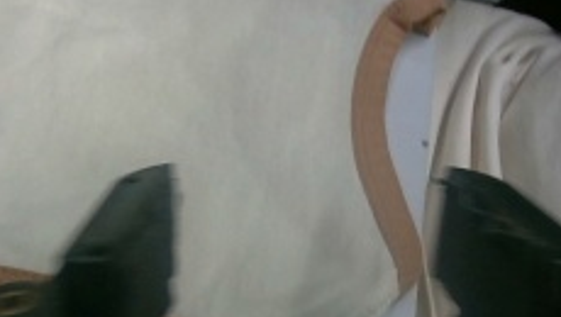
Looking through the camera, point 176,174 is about 154 mm away.
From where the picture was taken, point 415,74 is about 198 mm away.
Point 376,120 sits 181 mm from the camera.
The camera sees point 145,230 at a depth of 79 mm.
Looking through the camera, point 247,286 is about 140 mm away.
